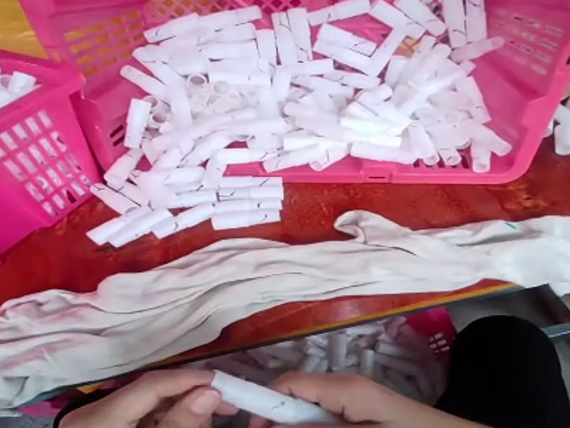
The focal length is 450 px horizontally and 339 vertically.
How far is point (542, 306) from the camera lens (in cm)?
105.5

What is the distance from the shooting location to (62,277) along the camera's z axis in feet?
1.48

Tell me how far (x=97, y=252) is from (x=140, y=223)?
0.06 meters

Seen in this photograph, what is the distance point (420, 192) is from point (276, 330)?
263 millimetres

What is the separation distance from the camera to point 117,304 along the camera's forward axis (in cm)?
39.0

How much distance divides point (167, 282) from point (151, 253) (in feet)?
0.24

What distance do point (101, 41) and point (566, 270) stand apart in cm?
55.2

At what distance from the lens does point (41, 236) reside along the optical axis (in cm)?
49.3

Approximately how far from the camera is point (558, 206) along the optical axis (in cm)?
48.4

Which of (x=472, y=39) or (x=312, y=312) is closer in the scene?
(x=312, y=312)

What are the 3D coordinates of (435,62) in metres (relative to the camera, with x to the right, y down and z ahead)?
(0.180, -0.239, 0.535)

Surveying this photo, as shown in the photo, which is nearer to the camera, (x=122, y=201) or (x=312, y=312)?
(x=312, y=312)

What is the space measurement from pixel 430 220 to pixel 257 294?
216 mm

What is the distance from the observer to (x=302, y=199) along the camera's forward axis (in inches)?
20.06

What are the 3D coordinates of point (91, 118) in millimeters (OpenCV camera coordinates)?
(-198, -129, 478)

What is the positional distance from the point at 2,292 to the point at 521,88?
58.2cm

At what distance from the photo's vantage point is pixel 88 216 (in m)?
0.51

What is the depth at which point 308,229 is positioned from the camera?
0.48 metres

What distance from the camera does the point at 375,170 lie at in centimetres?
51.3

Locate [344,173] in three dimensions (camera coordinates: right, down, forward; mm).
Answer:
(70, -62, 522)
